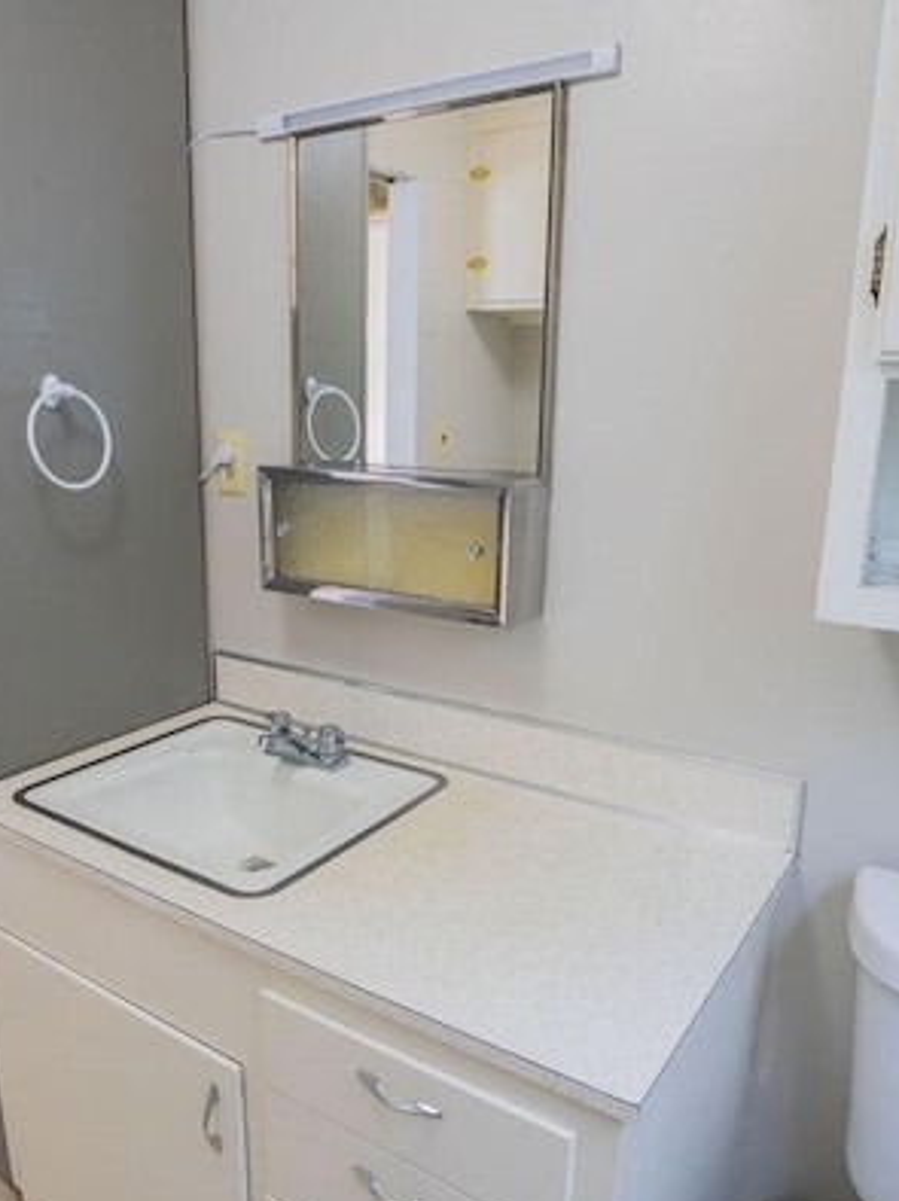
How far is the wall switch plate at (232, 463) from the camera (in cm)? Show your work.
Opposite edges: (233, 428), (228, 496)
Physical size ≈ 13.0 cm
Apparent size = √((233 - 228)² + (496 - 428)²) = 68 px
Focal length ≈ 890 px
Distance = focal length · physical size / apparent size = 890 · 13.0 / 68 = 170.1 cm
